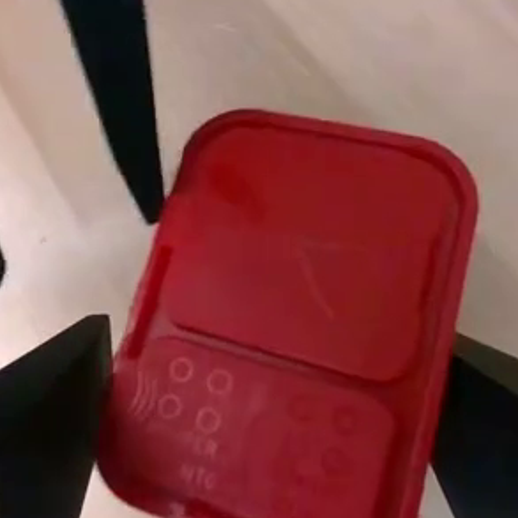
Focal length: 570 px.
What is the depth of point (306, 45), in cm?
20.0
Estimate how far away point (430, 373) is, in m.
0.079
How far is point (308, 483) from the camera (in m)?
0.079
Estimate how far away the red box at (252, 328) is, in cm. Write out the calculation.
True size ≈ 4.7 cm
Edges: (135, 305), (446, 367)
Apparent size = √((446 - 135)² + (367 - 305)²) = 317 px
Depth = focal length × true size / apparent size = 570 × 4.7 / 317 = 8.5 cm
